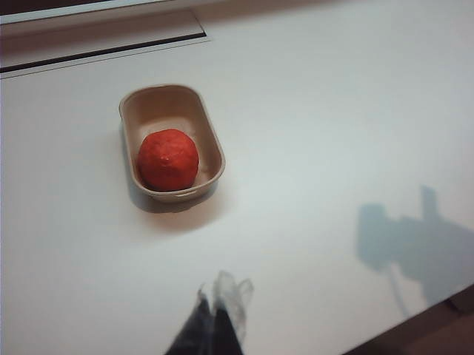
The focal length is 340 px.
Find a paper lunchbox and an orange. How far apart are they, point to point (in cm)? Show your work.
Paper lunchbox: at (212, 141), depth: about 44.9 cm
Orange: at (168, 159), depth: about 38.7 cm
Gap in the image plane: about 5.2 cm
Depth gap = 44.9 - 38.7 = 6.2 cm
Distance = sqrt(gap in the image plane^2 + depth gap^2) = sqrt(5.2^2 + 6.2^2) = 8.1 cm
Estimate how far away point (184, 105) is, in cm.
50.1
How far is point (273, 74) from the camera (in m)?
0.60
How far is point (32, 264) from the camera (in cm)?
37.6
